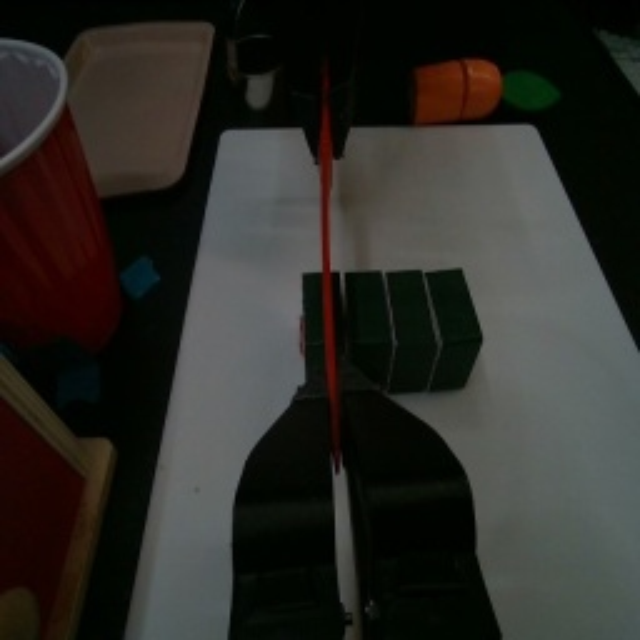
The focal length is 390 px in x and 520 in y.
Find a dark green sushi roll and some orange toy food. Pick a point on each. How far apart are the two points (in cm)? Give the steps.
Dark green sushi roll: pixel (386, 333), depth ≈ 16.3 cm
Orange toy food: pixel (458, 88), depth ≈ 27.8 cm
Gap across the image ≈ 15.0 cm
Depth gap = 27.8 - 16.3 = 11.5 cm
Straight-line distance = sqrt(gap across the image^2 + depth gap^2) = sqrt(15.0^2 + 11.5^2) = 18.9 cm
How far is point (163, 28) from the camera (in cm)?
36.4
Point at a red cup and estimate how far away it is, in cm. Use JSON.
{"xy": [38, 203], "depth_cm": 14.9}
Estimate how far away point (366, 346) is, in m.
0.163
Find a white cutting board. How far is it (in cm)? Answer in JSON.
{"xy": [498, 503], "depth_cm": 16.5}
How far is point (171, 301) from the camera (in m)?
0.223
